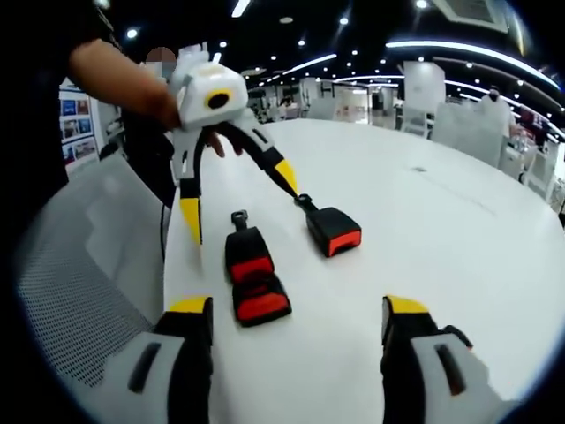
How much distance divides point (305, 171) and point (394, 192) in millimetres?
218

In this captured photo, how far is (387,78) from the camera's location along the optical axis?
3.918m

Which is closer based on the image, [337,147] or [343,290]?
[343,290]

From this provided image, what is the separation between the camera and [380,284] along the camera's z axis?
0.572 feet

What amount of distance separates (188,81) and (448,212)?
43.4 cm

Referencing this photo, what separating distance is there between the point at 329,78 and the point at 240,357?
23.028 ft

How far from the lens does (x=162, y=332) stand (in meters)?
0.083

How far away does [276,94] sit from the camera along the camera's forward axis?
5.329m

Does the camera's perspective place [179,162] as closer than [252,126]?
Yes

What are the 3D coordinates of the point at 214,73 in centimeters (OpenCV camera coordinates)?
(-7.1, -13.7, 12.9)

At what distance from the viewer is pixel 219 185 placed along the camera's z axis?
44.8 centimetres

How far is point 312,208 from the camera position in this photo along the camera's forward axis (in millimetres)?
298

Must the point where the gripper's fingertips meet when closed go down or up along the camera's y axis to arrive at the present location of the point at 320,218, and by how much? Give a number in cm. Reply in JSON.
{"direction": "up", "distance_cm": 6.0}

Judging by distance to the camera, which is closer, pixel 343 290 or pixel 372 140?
pixel 343 290

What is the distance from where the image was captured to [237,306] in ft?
0.475

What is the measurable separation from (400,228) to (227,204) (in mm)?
313

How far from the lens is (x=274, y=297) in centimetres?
15.0

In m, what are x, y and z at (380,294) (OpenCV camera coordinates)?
(0.095, 0.080, 0.165)

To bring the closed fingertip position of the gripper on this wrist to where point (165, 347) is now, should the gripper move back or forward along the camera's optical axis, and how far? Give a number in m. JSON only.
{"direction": "back", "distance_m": 0.057}

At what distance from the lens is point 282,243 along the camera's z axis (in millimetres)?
248

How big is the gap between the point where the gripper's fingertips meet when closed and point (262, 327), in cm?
5.8

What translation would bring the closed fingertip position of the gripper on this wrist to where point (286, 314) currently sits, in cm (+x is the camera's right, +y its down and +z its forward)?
(-0.6, 2.9, 3.1)

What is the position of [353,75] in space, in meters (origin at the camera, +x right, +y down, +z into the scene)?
(2.146, -4.707, 4.618)

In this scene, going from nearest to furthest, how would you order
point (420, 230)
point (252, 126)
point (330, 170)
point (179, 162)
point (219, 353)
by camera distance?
point (219, 353) → point (179, 162) → point (252, 126) → point (420, 230) → point (330, 170)

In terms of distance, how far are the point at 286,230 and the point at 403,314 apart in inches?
7.64

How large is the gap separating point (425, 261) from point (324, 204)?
189 mm

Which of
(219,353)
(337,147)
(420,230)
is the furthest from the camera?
(337,147)
